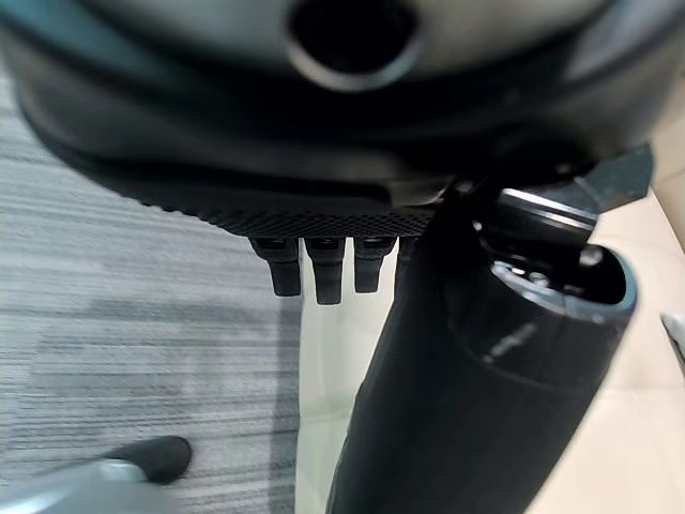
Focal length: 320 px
the depth at the surface at (370, 414)?
a: 2 inches
b: 3 inches
-> b
If I drew a straight line from the surface at (116, 161) to the surface at (370, 414), how long would it be?
a: 4 inches
b: 3 inches
-> b
depth from camera for the surface at (51, 191)
a: 22 inches
b: 12 inches
-> a
